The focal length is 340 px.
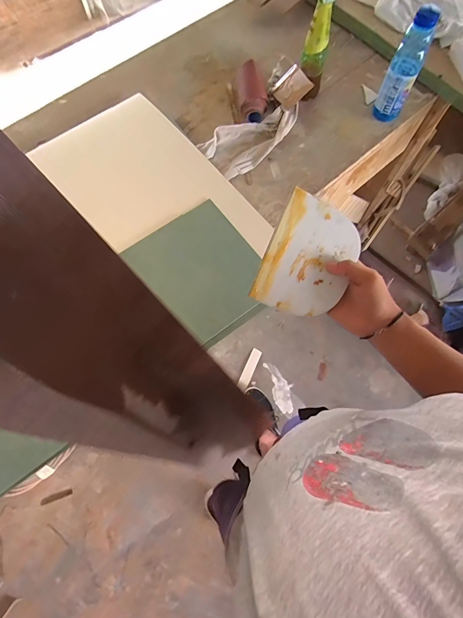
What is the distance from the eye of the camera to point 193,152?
2.358ft

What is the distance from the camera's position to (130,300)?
16.95 inches

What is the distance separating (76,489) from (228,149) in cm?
126.7

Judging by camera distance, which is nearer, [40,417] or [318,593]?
[318,593]

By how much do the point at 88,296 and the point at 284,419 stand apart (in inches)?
44.55

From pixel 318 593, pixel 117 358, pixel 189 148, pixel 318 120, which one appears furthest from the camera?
pixel 318 120

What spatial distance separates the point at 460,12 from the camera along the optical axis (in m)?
0.87

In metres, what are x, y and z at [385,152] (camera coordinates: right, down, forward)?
(0.387, -0.393, 0.850)

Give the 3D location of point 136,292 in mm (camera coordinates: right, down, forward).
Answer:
(-118, -20, 425)

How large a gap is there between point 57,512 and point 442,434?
1411 millimetres

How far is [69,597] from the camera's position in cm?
117.3

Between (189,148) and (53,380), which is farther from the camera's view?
(189,148)

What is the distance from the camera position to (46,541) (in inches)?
48.13

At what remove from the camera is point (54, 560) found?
47.26 inches

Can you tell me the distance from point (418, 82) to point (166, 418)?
965 mm

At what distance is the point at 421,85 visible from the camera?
82.2cm

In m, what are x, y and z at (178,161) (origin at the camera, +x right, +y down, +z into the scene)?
(-0.108, -0.304, 0.703)

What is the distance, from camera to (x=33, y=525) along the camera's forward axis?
1.25m

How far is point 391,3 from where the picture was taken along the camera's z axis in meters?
0.86

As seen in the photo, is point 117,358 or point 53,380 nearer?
point 53,380

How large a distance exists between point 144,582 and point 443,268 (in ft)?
5.50

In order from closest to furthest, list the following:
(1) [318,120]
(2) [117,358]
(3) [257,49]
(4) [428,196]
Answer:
(2) [117,358] < (1) [318,120] < (3) [257,49] < (4) [428,196]

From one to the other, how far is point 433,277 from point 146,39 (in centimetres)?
167.5
